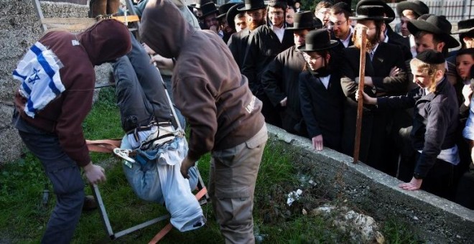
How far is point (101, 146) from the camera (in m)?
3.395
